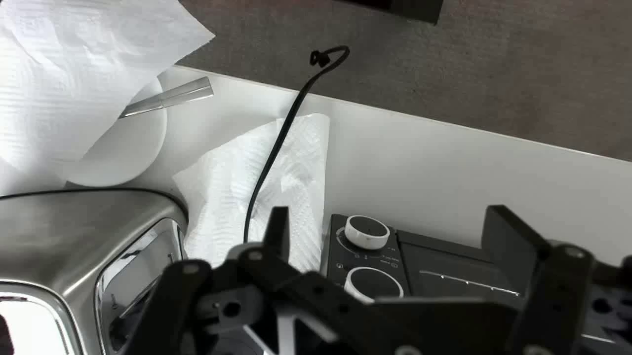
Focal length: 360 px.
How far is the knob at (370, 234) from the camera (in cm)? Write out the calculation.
Physical size: about 4.0 cm
Edge pixels: (345, 226), (387, 240)
Size in pixels = sqrt((387 - 345)^2 + (240 - 226)^2) = 44 px
Distance from the camera = focal length * physical size / size in pixels = 360 * 4.0 / 44 = 32.7 cm
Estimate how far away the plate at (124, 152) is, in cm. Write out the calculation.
Physical size: about 12.5 cm
Edge pixels: (82, 185), (166, 116)
Size in pixels = sqrt((166 - 82)^2 + (185 - 116)^2) = 109 px
Distance from the camera = focal length * physical size / size in pixels = 360 * 12.5 / 109 = 41.3 cm
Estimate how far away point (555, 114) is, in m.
1.115
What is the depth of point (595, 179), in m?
0.395
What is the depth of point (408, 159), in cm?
40.2
